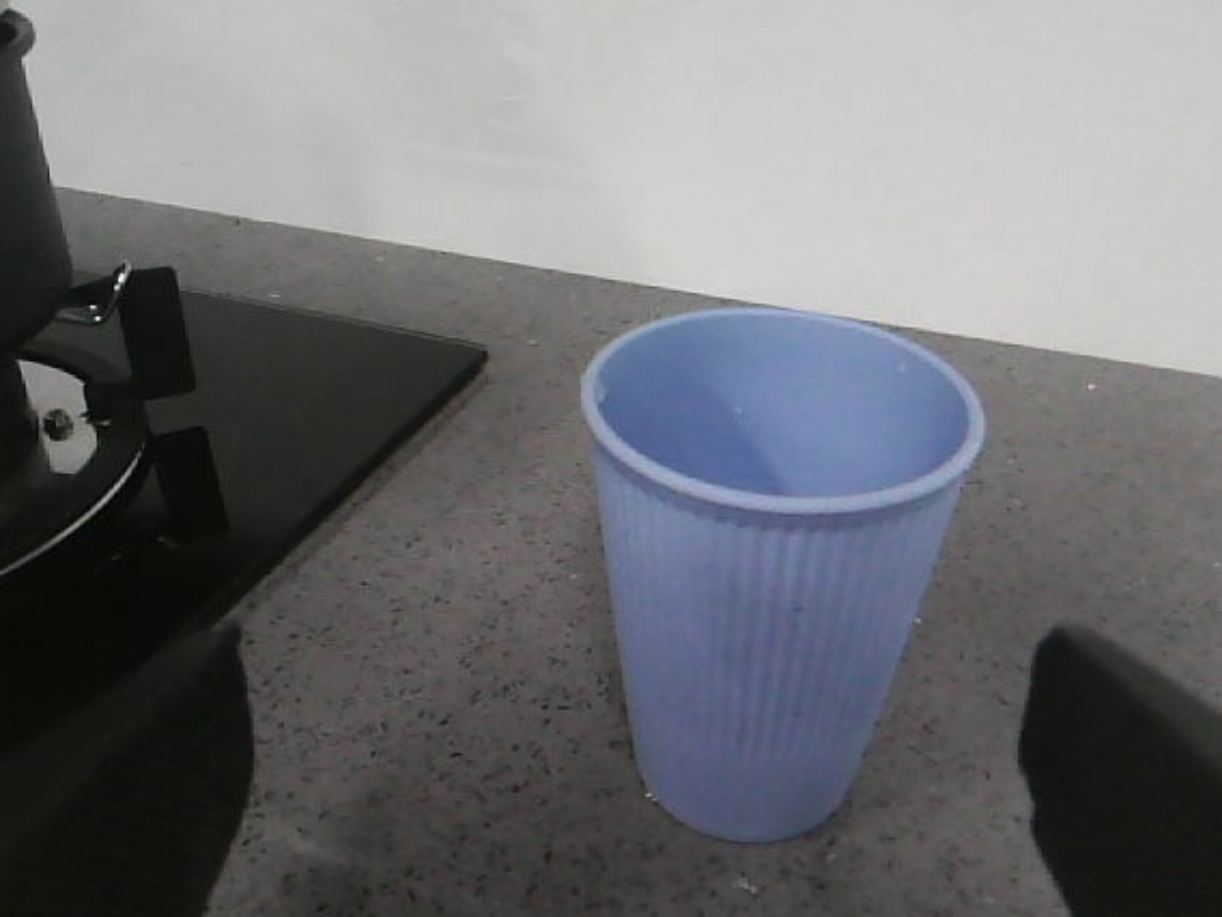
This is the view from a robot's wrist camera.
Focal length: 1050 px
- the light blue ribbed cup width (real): 6.9 cm
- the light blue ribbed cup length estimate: 11.7 cm
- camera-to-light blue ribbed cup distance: 19.2 cm
